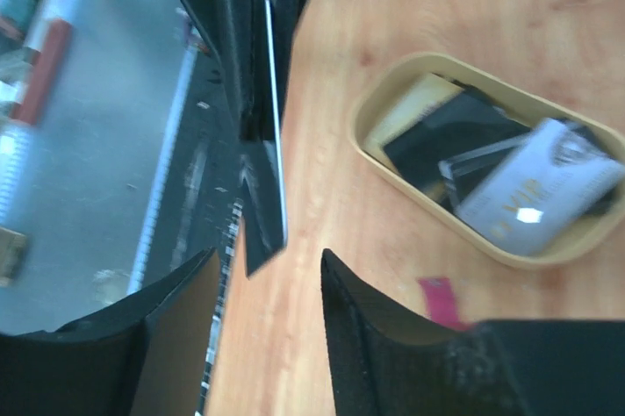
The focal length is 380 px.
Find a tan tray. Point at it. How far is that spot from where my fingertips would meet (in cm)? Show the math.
Where the fingertips would meet: at (266, 258), depth ≈ 14.9 cm
Tan tray: at (526, 105), depth ≈ 26.5 cm
Forward = object depth − fingertip depth = 26.5 − 14.9 = 11.6 cm
Right of the fingertips ≈ 18.0 cm
Down from the fingertips ≈ -9.3 cm
Distance = √(forward² + right² + down²) = √(11.6² + 18.0² + (-9.3)²) = 23.3 cm
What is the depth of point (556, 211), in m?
0.25
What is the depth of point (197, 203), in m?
0.42
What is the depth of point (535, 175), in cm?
25.0
